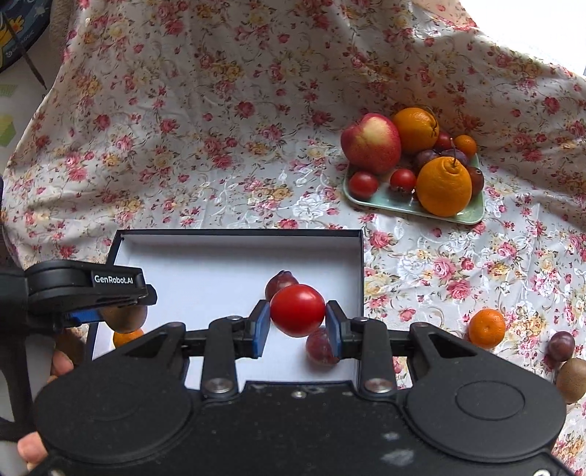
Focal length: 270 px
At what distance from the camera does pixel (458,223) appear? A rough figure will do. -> Pixel (458,223) sits about 0.29 meters away.
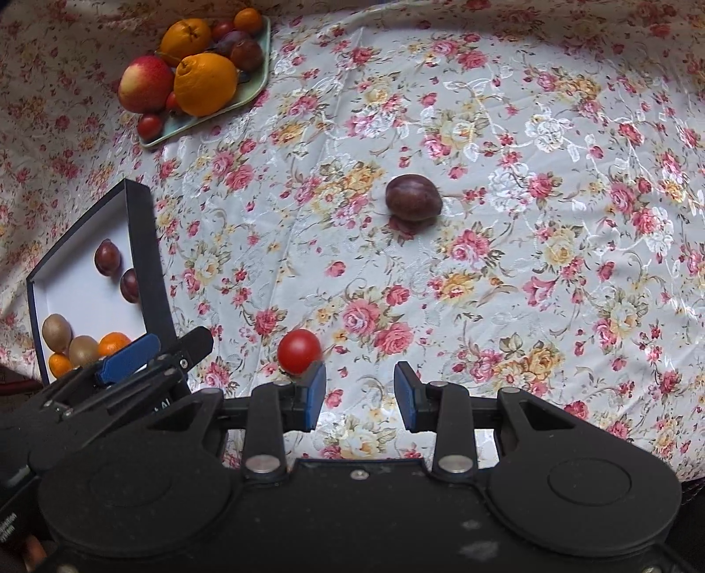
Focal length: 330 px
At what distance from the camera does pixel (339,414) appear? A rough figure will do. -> Pixel (339,414) sits about 0.24 meters away.
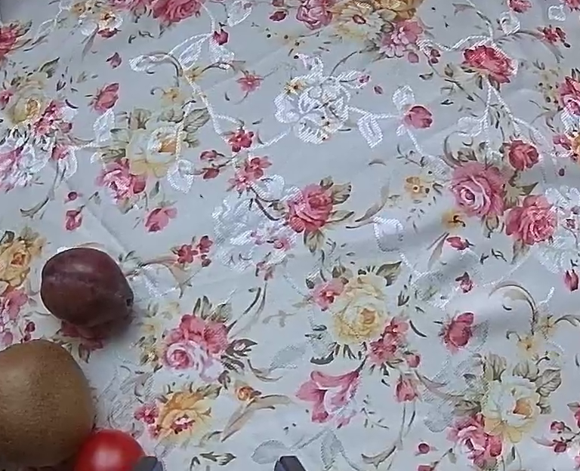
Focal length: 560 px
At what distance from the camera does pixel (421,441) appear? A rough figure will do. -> Pixel (421,441) sits about 0.23 meters away.
